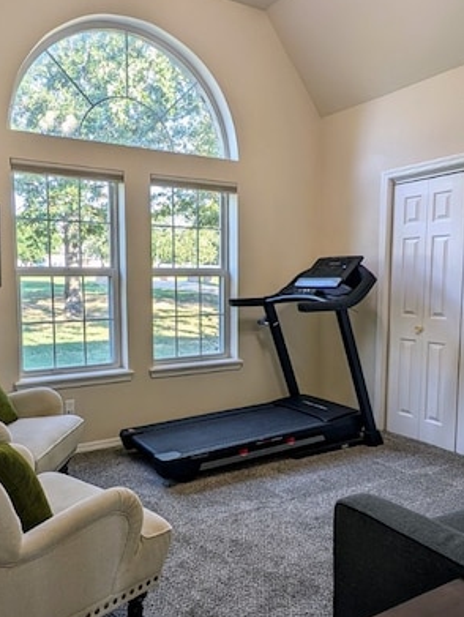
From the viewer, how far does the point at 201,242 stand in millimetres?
4443

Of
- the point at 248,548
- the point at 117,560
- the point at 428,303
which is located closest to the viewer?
the point at 117,560

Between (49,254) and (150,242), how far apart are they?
80 cm

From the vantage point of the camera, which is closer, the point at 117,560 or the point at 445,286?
the point at 117,560

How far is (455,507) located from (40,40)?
13.2ft

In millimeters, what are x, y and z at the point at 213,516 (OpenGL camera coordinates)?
(-116, -1148, -2797)

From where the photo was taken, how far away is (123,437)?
369cm

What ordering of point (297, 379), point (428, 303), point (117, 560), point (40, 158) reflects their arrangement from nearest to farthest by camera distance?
point (117, 560) < point (40, 158) < point (428, 303) < point (297, 379)

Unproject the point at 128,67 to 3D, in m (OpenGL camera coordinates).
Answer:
(-0.83, 1.88, -4.00)

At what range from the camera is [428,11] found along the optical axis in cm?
371

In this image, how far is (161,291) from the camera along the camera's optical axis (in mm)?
4227

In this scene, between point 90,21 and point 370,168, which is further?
point 370,168

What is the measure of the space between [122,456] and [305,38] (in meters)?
3.73

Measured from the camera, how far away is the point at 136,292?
4021 millimetres

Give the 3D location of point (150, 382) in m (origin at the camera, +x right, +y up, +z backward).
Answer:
(-0.68, -0.60, -4.10)

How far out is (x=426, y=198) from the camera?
4.17 meters

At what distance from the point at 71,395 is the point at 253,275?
1.91 metres

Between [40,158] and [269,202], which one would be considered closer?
[40,158]

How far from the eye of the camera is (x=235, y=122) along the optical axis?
444 centimetres

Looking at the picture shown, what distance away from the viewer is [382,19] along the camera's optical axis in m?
3.94

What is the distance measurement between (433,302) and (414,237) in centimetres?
55

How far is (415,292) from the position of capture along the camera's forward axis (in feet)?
14.0

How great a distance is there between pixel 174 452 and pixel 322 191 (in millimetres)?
2896
